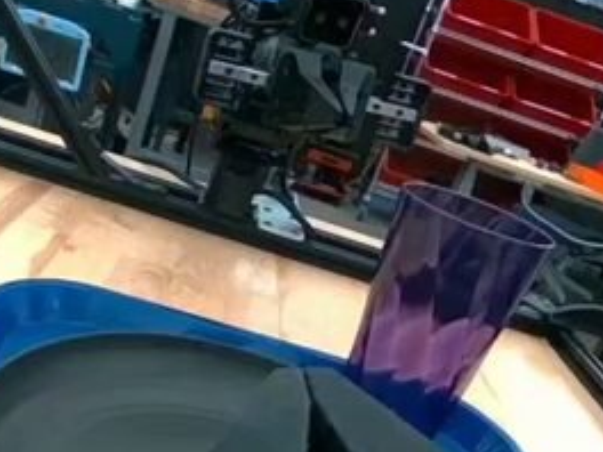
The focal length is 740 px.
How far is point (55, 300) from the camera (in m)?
0.47
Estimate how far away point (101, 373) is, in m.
0.39
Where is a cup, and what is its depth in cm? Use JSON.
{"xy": [464, 254], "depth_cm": 39.8}
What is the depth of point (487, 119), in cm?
371.1
